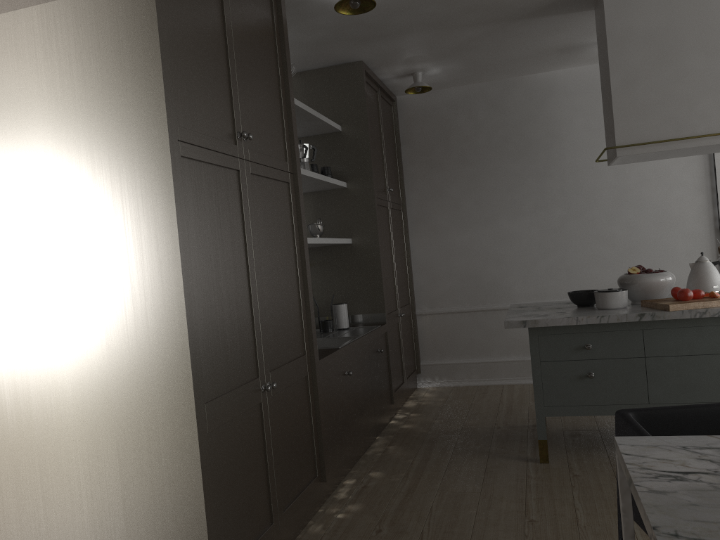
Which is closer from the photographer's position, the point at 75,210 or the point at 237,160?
the point at 75,210

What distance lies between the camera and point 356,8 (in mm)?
2890

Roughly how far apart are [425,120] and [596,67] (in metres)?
1.32

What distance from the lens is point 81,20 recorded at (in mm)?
1834

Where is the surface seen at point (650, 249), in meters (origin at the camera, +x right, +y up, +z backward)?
(2.14, 0.15, -4.61)

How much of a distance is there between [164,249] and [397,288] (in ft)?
9.63

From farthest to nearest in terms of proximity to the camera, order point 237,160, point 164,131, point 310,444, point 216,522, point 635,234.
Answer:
1. point 635,234
2. point 310,444
3. point 237,160
4. point 216,522
5. point 164,131

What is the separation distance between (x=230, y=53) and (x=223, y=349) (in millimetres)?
1058

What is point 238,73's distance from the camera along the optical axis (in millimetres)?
2298

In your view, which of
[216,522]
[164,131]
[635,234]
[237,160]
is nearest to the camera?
[164,131]

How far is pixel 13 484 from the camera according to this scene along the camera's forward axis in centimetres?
197

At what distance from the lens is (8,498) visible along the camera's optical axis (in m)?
1.98

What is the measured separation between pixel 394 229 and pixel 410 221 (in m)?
0.40

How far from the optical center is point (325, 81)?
4.13 meters

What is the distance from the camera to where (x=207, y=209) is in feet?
6.60

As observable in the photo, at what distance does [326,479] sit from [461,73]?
3.11 metres

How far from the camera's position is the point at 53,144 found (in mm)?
1878

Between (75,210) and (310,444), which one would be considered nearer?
(75,210)

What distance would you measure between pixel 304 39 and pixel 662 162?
9.07ft

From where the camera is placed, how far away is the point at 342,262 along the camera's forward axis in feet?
13.6

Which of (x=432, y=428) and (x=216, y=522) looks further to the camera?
(x=432, y=428)

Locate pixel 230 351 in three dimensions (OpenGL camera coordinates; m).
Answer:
(-0.43, -0.27, -2.08)

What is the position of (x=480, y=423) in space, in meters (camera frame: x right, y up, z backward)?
(0.75, -0.95, -3.87)
